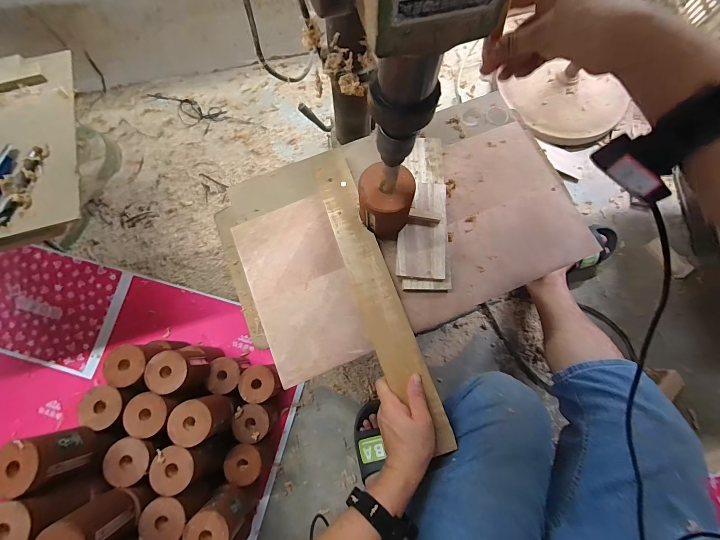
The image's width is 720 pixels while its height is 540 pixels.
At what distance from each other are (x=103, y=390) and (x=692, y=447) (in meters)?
0.973

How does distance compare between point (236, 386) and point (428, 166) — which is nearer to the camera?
point (428, 166)

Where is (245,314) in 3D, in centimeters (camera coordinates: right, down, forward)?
(-18.4, 7.1, 48.5)

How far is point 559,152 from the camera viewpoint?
35.41 inches

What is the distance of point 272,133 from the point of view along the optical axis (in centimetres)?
95.7

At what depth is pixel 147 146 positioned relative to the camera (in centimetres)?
93.4

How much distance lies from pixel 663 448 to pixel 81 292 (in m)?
1.220

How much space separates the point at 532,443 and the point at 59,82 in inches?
38.98

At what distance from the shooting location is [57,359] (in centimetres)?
76.6

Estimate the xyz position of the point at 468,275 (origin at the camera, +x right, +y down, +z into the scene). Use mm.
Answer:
(174, 9, 488)

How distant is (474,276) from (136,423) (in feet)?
2.165

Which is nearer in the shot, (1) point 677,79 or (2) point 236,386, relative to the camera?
(1) point 677,79

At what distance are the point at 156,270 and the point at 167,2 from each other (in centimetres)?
72.0

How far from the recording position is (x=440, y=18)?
178 mm

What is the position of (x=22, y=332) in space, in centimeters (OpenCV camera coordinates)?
(-86.0, 15.8, 77.3)

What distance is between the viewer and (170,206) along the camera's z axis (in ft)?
2.829

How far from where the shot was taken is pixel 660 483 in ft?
1.283

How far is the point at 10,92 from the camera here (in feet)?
1.830

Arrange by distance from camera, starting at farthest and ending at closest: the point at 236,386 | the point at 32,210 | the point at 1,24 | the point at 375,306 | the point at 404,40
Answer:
the point at 1,24 > the point at 236,386 > the point at 32,210 > the point at 375,306 > the point at 404,40

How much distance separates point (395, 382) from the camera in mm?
436

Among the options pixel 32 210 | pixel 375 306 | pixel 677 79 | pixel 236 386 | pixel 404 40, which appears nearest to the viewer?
pixel 404 40

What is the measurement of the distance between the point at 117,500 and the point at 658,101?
0.916 meters

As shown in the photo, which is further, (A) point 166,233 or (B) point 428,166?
(A) point 166,233
